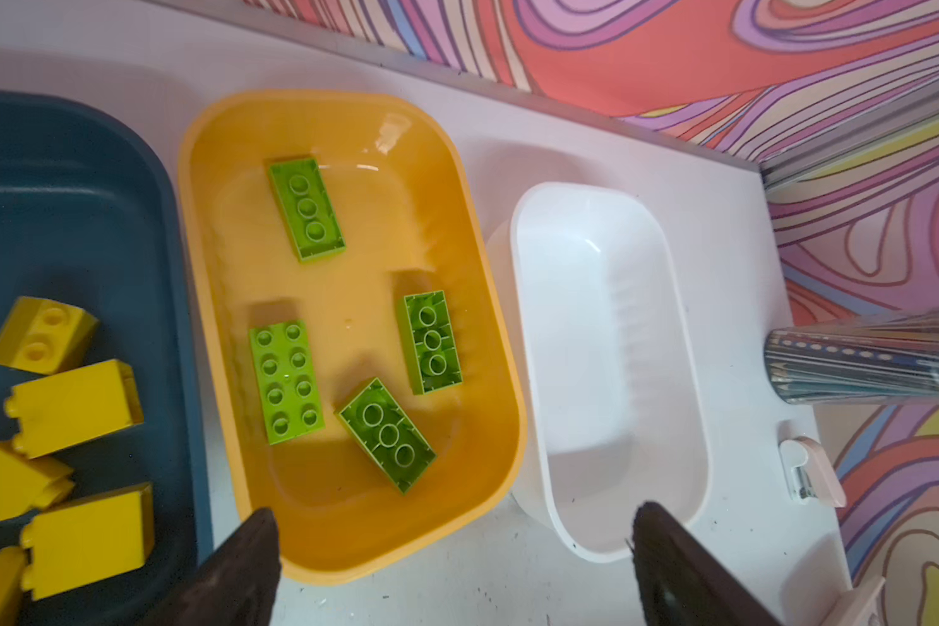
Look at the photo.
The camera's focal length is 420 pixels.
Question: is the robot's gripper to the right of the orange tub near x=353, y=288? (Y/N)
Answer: Y

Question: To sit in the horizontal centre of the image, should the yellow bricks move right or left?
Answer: right

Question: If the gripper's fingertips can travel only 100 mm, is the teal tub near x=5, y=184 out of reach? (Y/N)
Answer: Y

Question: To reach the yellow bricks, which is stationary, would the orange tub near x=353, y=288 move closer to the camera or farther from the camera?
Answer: closer

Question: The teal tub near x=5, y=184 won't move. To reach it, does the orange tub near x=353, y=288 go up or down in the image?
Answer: up

